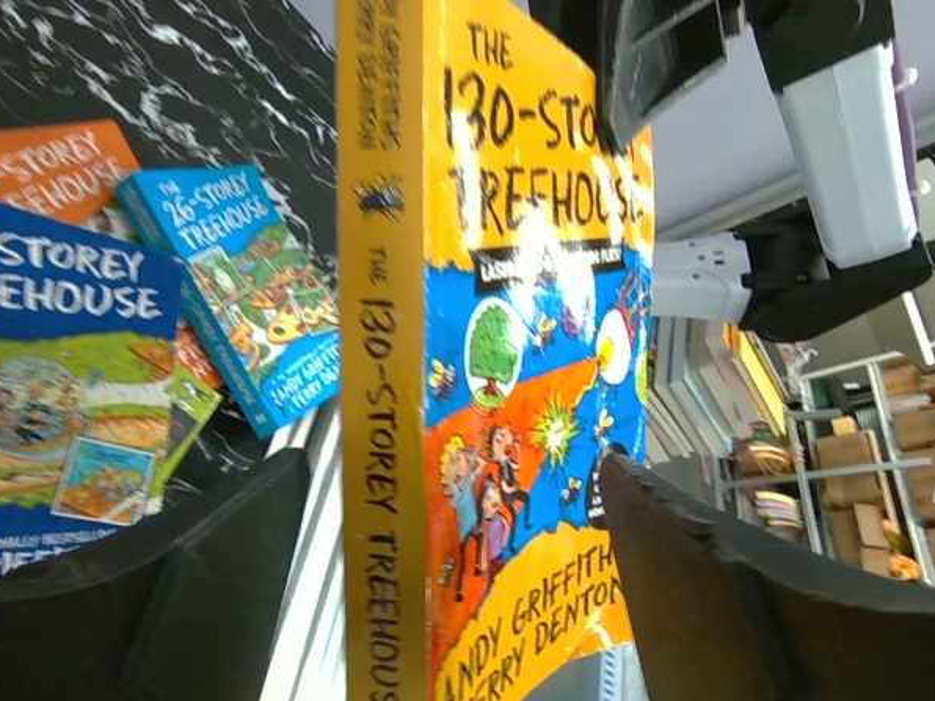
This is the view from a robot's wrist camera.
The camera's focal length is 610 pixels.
**Which way should a virtual pan shift the view, right or left, so that the blue book cover at <259, 301> drifts toward the centre?**
Left

**If each half of the frame held a separate inventory, which half's inventory, right or left, would be missing the blue book cover at <259, 301>?**
Right

